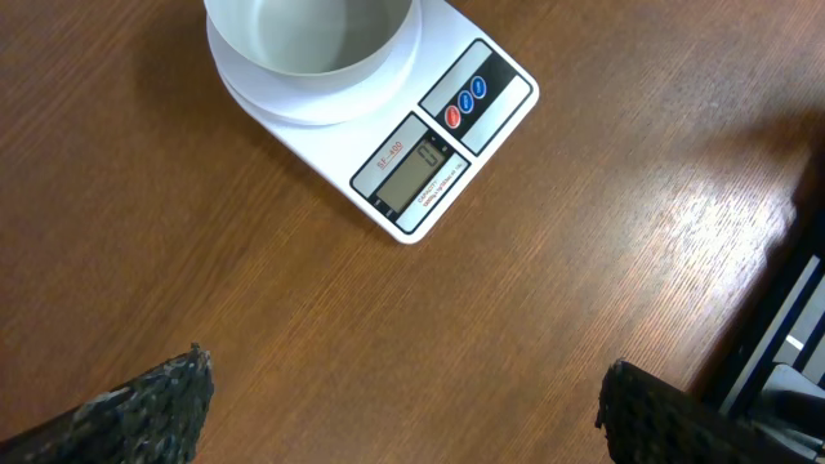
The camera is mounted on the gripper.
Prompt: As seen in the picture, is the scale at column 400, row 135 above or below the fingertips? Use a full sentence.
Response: The scale at column 400, row 135 appears above the fingertips in the picture.

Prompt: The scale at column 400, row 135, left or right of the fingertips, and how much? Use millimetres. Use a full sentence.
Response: Taken left-right from the claw, the scale is located 9mm left.

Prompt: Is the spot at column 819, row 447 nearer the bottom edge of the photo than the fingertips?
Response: Yes.

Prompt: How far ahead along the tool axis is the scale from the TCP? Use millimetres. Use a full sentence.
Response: Measured along the approach axis, the fingertips are short of the scale by 217mm.

